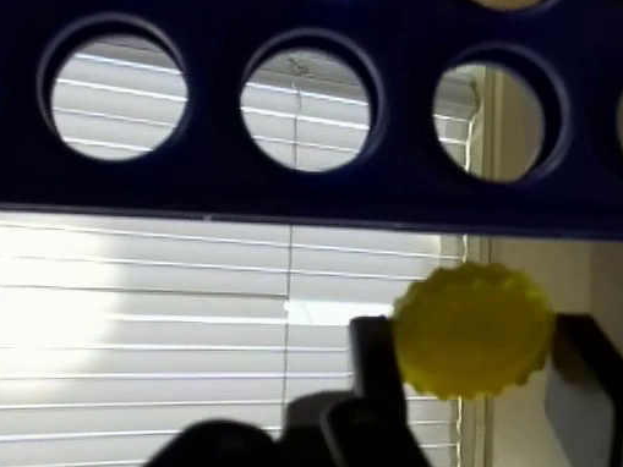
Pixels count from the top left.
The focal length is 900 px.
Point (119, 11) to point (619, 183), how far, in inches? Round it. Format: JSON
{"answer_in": 4}
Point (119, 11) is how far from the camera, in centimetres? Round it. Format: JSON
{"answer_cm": 16}
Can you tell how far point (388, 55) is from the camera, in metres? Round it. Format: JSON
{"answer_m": 0.17}
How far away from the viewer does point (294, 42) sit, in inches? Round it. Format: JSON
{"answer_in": 7}
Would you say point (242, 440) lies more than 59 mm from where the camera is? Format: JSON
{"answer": true}
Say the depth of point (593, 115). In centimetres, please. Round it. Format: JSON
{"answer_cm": 17}
